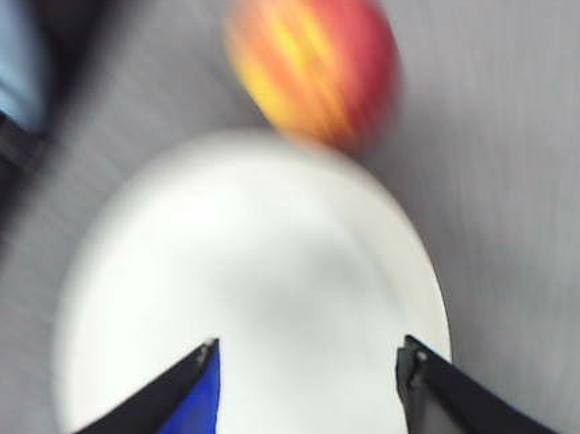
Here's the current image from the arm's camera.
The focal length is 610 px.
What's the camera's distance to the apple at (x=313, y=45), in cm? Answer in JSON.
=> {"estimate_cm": 25.9}
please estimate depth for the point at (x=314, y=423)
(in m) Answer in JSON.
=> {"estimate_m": 0.289}
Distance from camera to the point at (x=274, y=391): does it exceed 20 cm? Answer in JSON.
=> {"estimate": true}
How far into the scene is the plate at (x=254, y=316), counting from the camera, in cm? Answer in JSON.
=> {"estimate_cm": 31.4}
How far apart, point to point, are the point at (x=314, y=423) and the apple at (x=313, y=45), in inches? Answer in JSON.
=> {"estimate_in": 6.8}
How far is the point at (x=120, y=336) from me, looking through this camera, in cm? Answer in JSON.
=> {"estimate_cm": 33.6}
